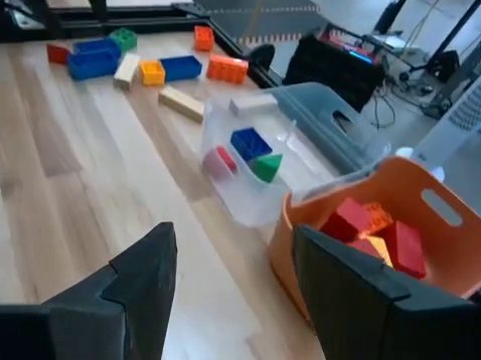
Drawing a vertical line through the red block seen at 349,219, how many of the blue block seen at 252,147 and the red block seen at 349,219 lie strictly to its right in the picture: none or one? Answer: None.
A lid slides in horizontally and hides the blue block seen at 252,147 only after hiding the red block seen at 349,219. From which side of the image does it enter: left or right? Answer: Right.
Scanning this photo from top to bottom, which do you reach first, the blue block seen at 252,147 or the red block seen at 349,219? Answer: The blue block.
